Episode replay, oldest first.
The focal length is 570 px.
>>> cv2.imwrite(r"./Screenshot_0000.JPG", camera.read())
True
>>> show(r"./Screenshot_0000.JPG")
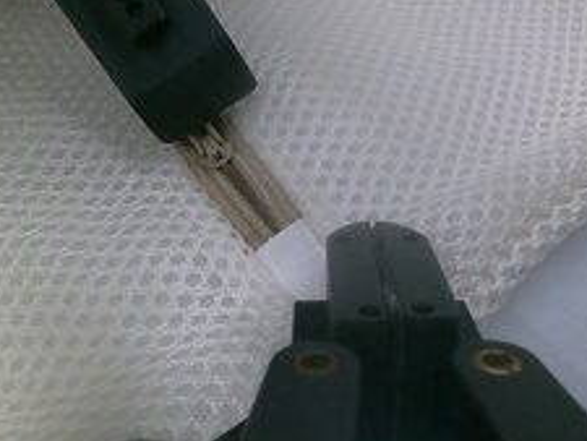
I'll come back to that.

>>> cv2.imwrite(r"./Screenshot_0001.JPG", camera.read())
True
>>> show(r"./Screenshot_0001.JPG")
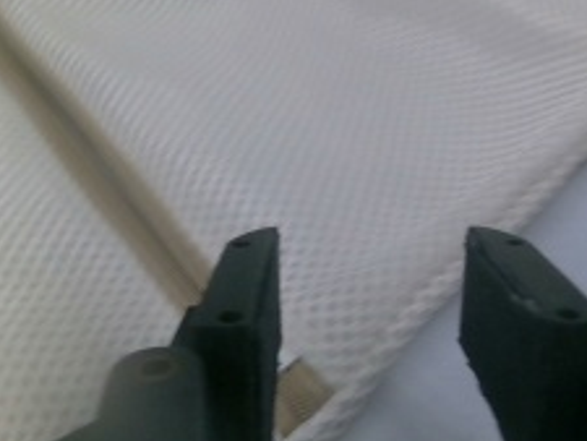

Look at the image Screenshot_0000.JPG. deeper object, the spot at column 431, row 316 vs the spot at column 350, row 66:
spot at column 350, row 66
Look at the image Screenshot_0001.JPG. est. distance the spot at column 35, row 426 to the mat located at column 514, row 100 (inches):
7
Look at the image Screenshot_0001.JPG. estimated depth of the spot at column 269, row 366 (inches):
3
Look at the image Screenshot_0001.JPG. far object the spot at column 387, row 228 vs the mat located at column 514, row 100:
mat located at column 514, row 100
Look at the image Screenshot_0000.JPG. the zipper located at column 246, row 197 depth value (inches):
4
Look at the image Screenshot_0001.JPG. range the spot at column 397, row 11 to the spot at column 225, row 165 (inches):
4
